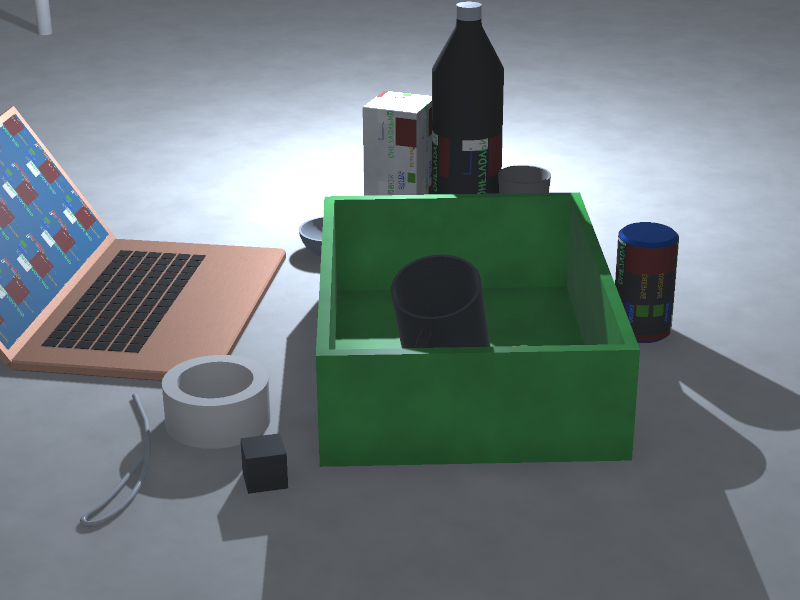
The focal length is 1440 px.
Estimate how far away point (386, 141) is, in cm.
178.4
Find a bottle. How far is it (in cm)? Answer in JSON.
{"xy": [467, 109], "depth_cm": 174.0}
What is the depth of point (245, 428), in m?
1.414
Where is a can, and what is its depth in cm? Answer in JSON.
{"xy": [647, 278], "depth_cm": 156.8}
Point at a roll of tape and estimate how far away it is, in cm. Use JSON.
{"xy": [216, 414], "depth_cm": 139.5}
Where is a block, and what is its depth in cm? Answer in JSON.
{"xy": [264, 463], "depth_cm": 132.9}
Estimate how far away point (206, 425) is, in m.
1.400
